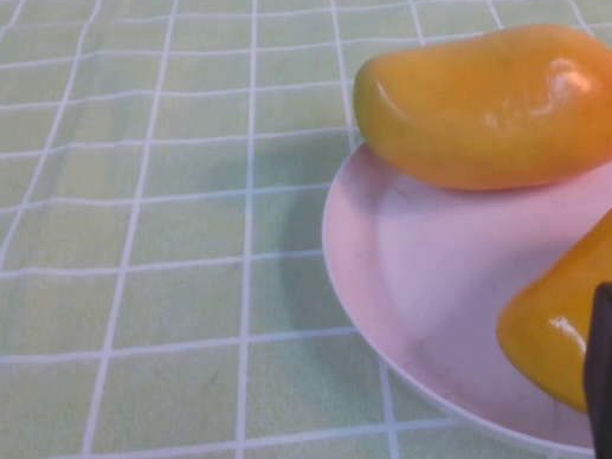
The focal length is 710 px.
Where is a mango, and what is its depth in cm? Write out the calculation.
Pixel: (524, 104)
Endpoints: (483, 35), (512, 187)
Apparent size = √((512 − 483)² + (187 − 35)²) = 155 px
True size ≈ 6.2 cm
Depth = focal length × true size / apparent size = 710 × 6.2 / 155 = 28.4 cm
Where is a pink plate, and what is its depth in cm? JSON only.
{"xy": [427, 260], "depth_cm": 28.0}
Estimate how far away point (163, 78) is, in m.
0.384
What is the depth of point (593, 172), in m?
0.314
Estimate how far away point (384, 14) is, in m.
0.428
